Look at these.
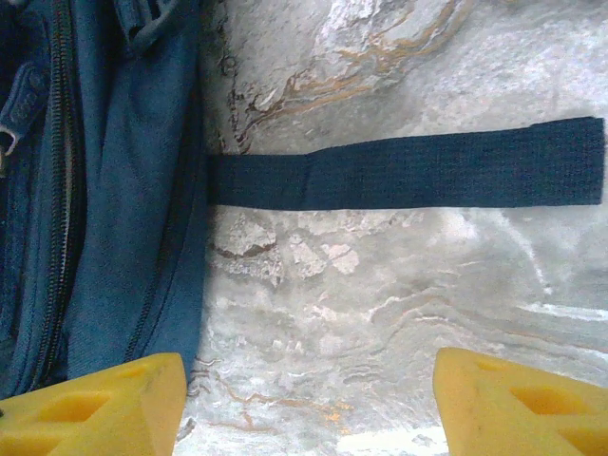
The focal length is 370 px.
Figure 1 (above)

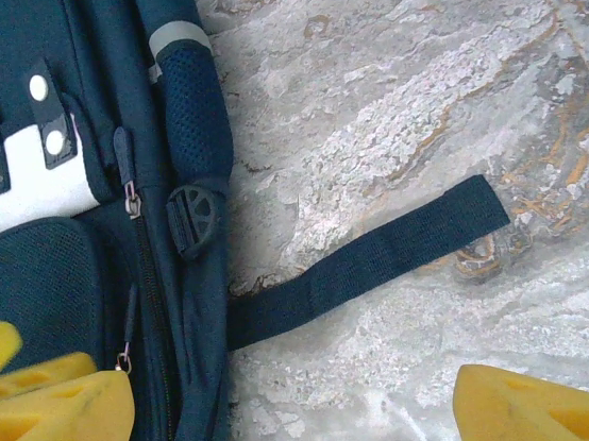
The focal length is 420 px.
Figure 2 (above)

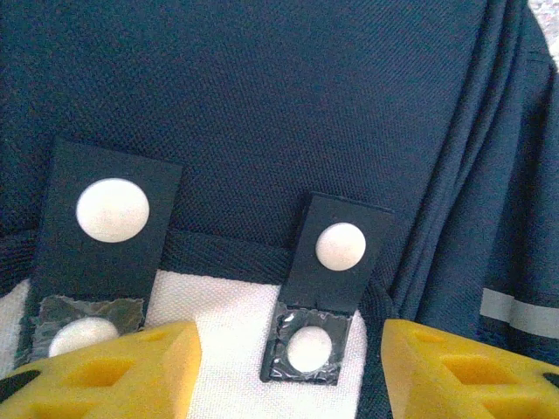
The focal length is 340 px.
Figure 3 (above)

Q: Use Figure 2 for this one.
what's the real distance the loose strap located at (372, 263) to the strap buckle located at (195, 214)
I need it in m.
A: Around 0.084 m.
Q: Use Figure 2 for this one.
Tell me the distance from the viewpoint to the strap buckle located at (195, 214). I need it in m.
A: Around 0.182 m.
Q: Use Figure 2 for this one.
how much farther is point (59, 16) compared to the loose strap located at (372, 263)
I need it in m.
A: Around 0.040 m.
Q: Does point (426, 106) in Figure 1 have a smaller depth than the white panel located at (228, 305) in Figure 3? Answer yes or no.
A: No.
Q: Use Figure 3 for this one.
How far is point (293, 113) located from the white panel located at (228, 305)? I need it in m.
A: Around 0.054 m.
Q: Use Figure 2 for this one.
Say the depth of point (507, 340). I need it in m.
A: Around 0.174 m.
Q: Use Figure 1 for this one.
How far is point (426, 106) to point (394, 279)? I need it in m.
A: Around 0.063 m.
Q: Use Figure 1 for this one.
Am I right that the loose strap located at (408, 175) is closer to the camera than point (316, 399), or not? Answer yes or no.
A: Yes.
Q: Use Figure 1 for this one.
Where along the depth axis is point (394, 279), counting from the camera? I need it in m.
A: Around 0.141 m.
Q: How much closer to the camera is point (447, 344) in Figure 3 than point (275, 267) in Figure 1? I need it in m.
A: 0.095 m.
